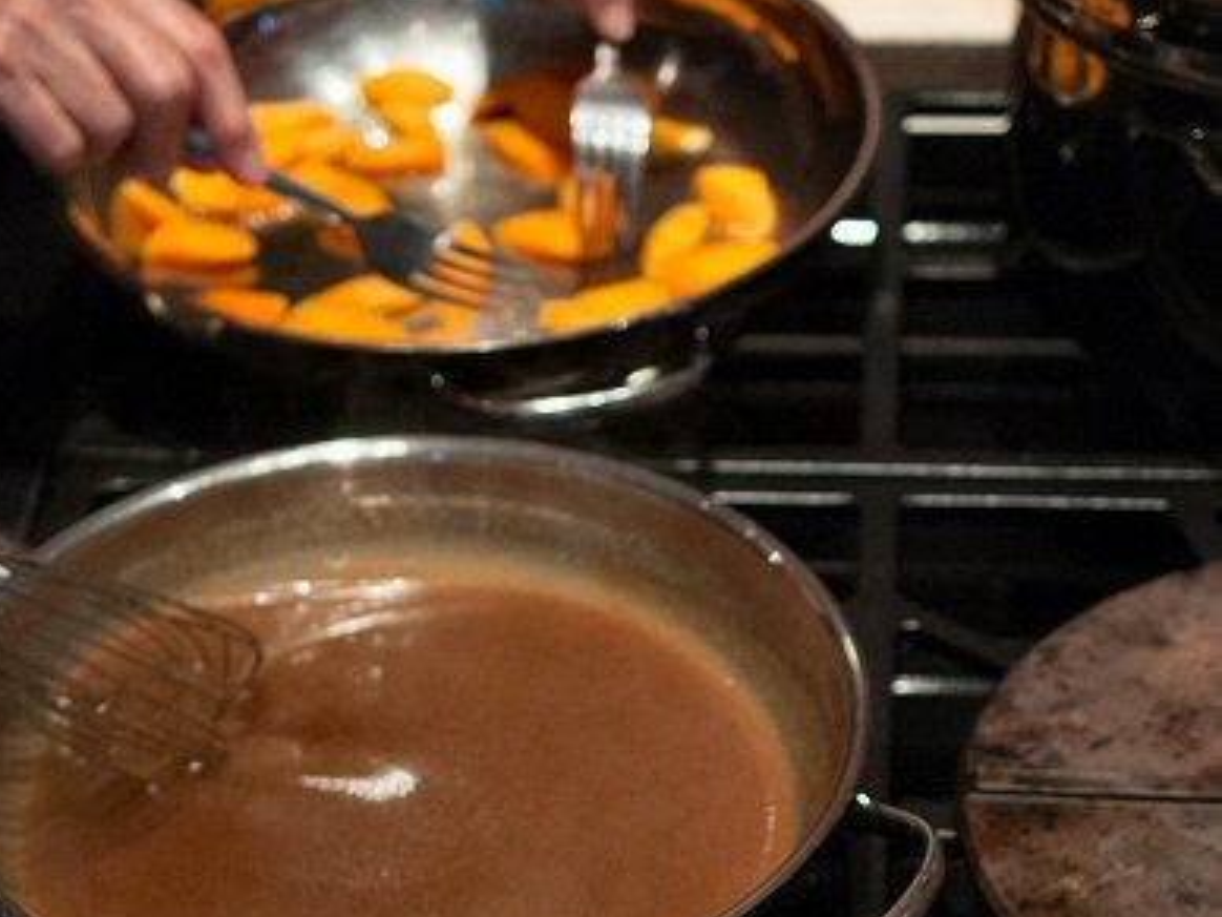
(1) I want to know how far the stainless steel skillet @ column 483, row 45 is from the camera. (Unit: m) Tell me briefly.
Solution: I'd say 1.55 meters.
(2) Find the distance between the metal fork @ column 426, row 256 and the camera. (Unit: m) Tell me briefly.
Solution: About 1.43 meters.
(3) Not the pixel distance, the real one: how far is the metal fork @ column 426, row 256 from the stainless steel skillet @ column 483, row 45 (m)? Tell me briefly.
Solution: My estimate is 0.15 meters.
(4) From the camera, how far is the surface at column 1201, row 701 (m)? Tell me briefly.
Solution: It's roughly 1.23 meters from the lens.
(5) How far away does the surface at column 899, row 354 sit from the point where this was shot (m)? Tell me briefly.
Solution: It's 1.42 meters away.
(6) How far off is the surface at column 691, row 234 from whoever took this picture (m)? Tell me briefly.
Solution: Approximately 1.44 meters.
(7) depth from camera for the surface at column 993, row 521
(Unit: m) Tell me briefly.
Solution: The surface at column 993, row 521 sits about 1.36 meters away.
